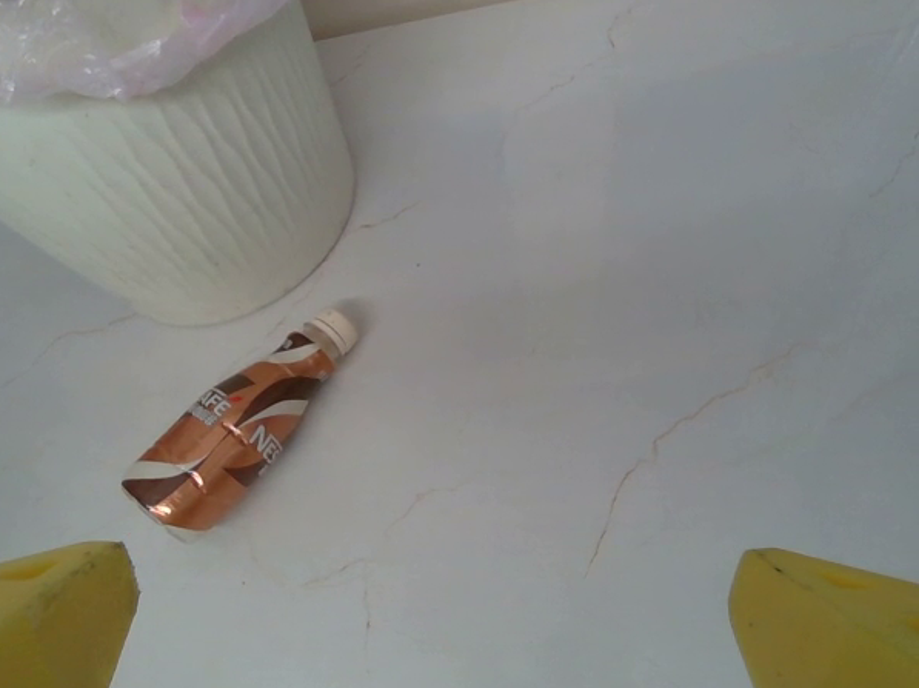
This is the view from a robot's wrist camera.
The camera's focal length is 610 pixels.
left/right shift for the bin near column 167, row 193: left 0.139 m
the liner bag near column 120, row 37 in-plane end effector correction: left 0.122 m, up 0.080 m
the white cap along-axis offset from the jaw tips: 0.286 m
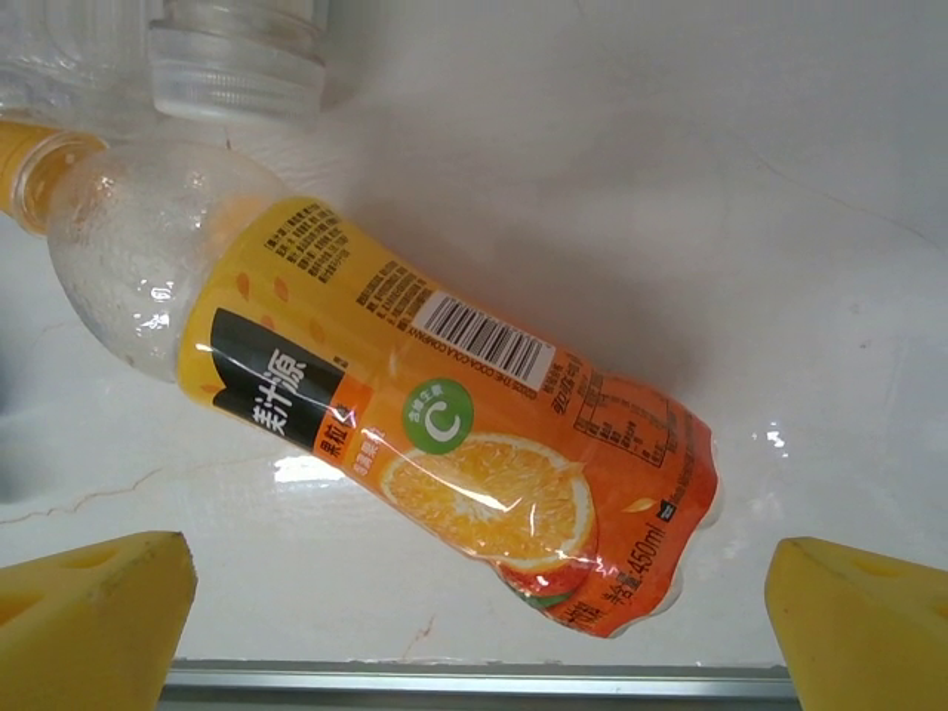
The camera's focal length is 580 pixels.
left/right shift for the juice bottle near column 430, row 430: left 0.011 m
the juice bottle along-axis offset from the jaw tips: 0.039 m
